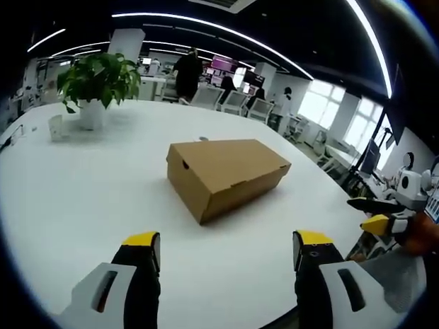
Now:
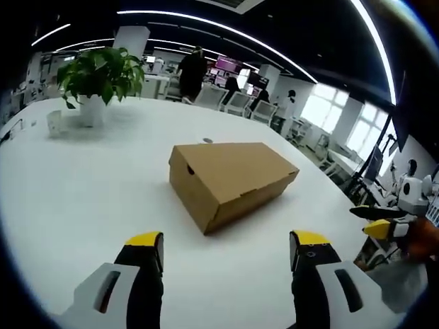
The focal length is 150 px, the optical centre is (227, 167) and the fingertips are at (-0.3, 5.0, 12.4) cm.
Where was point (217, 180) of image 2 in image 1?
[210, 173]
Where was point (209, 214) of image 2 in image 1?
[203, 204]
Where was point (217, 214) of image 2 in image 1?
[209, 204]
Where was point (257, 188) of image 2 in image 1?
[247, 180]
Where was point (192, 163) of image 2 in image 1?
[187, 158]
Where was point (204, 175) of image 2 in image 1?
[198, 169]
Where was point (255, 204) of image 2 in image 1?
[248, 196]
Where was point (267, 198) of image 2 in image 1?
[262, 190]
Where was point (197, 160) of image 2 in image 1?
[192, 156]
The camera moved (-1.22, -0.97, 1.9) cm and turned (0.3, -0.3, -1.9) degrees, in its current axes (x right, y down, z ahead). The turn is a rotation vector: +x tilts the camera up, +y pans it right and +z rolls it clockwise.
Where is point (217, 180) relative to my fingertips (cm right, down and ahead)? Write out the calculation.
In image 1: (210, 173)
Lens distortion: small
Without the rotation = (210, 173) rotated by (-0.3, 0.3, 1.9) degrees = (211, 173)
Disparity in y = 173 − 180 = -7 px, too small to triangulate
Estimated depth ≈ 23.0 cm
Right of the camera = (x − centre x) × depth ÷ focal length = (217 − 227) × 23.0 ÷ 150 = -1.5 cm
Down from the camera = (y − centre y) × depth ÷ focal length = (180 − 167) × 23.0 ÷ 150 = 2.0 cm
Offset = (right, down, depth) − fingertips = (-1.5, 2.0, 23.0) − (-0.3, 5.0, 12.4) = (-1.2, -3.0, 10.6) cm
Between the fingers? no
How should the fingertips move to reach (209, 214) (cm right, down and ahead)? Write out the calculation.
In image 1: (203, 204)
Lens distortion: small
Without the rotation = (203, 204) rotated by (-0.3, 0.3, 1.9) degrees = (203, 204)
Disparity in y = 204 − 214 = -10 px
Pixels from centre = 204 − 167 = 37 px
Depth = (focal length × move down − pixels from centre × move ahead) ÷ disparity = (150 × (-0.97) − 37 × 1.9) ÷ (-10) = (-145.5 − 70.3) ÷ (-10) = -215.8 ÷ (-10) = 21.6 cm
Right of the camera ≈ -2.8 cm
Down from the camera ≈ 6.9 cm
Offset = (right, down, depth) − fingertips = (-2.8, 6.9, 21.6) − (-0.3, 5.0, 12.4) = (-2.5, 1.9, 9.2) cm
Between the fingers? no
